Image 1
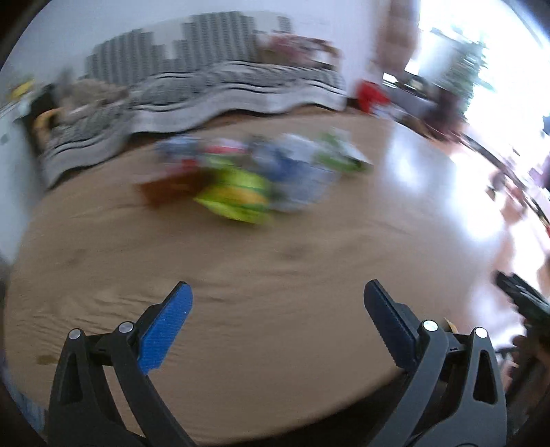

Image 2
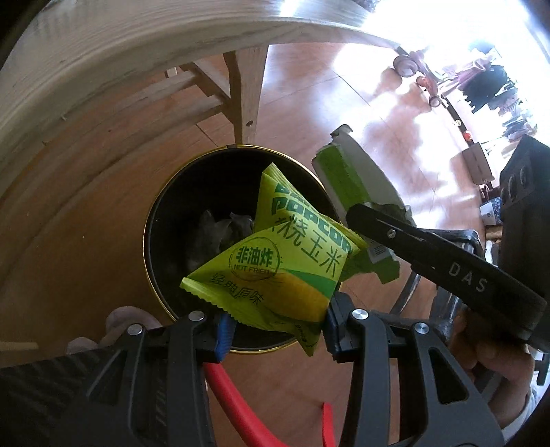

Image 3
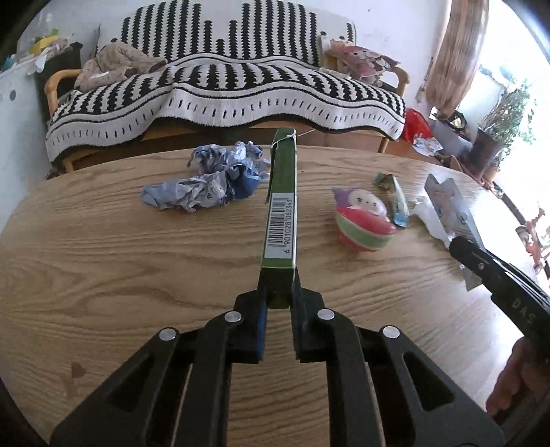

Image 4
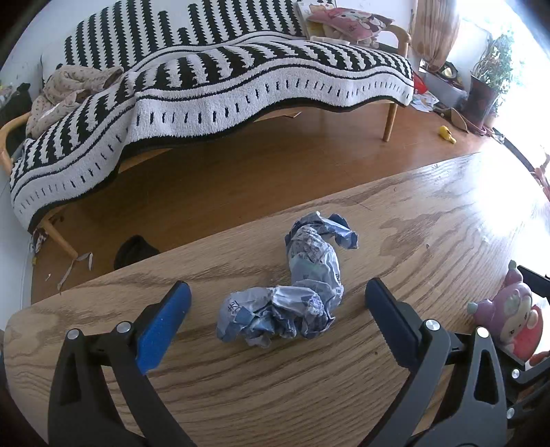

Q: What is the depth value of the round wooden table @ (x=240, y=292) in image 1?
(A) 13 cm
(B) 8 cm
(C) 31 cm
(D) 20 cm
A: D
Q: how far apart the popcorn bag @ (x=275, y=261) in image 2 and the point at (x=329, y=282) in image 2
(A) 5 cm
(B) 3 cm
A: B
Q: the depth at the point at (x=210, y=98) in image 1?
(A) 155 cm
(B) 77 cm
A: B
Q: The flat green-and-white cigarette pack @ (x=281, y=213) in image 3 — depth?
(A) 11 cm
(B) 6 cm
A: A
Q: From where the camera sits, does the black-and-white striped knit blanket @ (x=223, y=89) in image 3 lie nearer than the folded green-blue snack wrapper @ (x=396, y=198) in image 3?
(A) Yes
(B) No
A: B
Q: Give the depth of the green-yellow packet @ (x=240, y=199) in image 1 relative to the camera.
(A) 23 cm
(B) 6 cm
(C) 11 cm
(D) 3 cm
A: A
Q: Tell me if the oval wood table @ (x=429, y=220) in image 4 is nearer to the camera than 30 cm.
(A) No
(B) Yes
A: B
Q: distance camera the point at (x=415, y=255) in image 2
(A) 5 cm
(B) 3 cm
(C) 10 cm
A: C
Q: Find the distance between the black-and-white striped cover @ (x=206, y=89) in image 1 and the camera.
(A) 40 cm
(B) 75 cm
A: B
